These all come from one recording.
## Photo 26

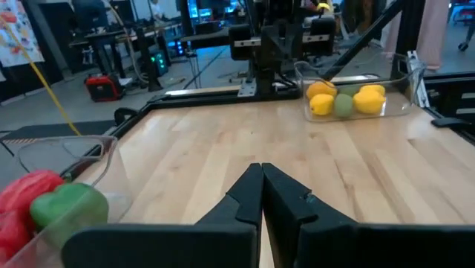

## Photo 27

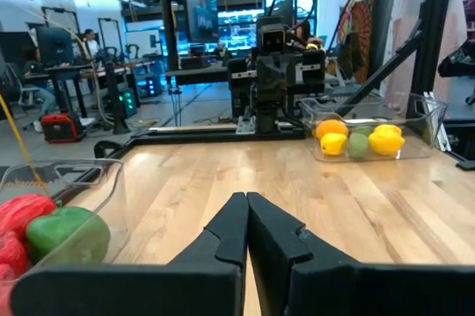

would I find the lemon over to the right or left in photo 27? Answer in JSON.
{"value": "right"}

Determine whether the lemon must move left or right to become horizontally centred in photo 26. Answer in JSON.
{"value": "left"}

